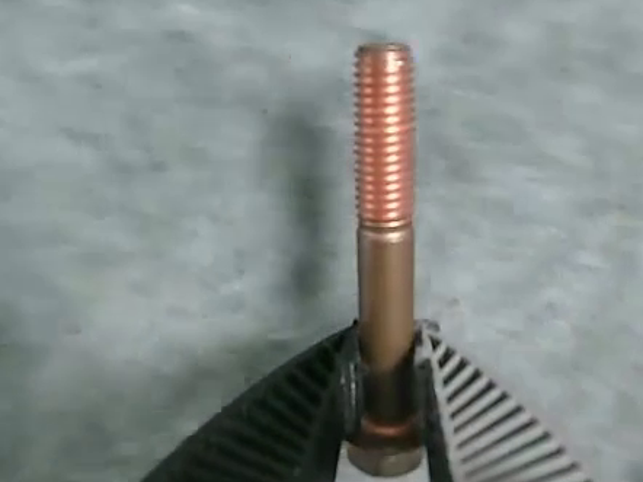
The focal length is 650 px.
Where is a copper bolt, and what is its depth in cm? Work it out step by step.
Pixel: (386, 450)
Edges: (384, 44), (384, 473)
Span in pixels = 473 - 44 = 429 px
Physical span ~ 7.7 cm
Distance = focal length * physical span / span in pixels = 650 * 7.7 / 429 = 11.7 cm
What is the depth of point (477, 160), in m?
0.13
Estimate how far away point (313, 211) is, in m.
0.14
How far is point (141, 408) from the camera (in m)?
0.15
